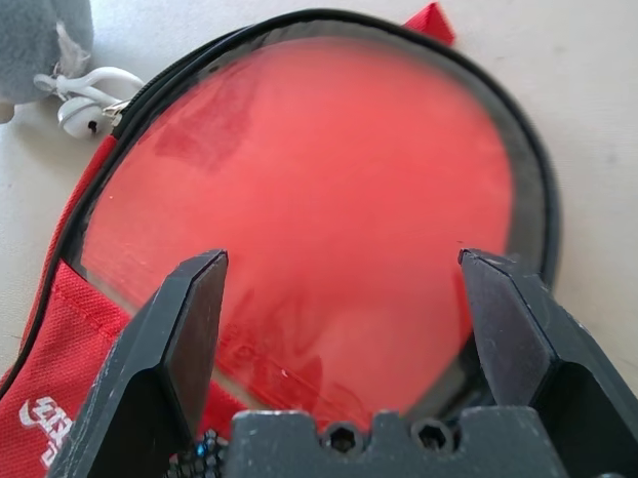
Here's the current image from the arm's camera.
Prompt: Ranking the surface at (x=435, y=312) and the surface at (x=335, y=78) by distance from the camera, which comes out farther? Answer in a sentence.
Response: Of the surface at (x=435, y=312) and the surface at (x=335, y=78), the more remote from the camera is the surface at (x=335, y=78).

Prompt: Report the point-to-point distance between the surface at (x=435, y=312) and the surface at (x=335, y=78). Answer in a sentence.
Response: The distance from the surface at (x=435, y=312) to the surface at (x=335, y=78) is 10.9 cm.

Prompt: How much farther from the viewer is the surface at (x=108, y=25) than the surface at (x=165, y=238)? Answer in a sentence.
Response: The front-to-back separation from the surface at (x=165, y=238) back to the surface at (x=108, y=25) is 6.6 cm.

Prompt: Depth of the surface at (x=510, y=67) from the viewer? Answer in a sentence.
Response: The surface at (x=510, y=67) appears at a camera distance of 18.3 cm.

Prompt: in the picture how much farther away the surface at (x=158, y=70) is than the surface at (x=356, y=249)
Answer in a sentence.
Response: Along the optical axis, the surface at (x=158, y=70) is offset behind the surface at (x=356, y=249) by 5.8 cm.

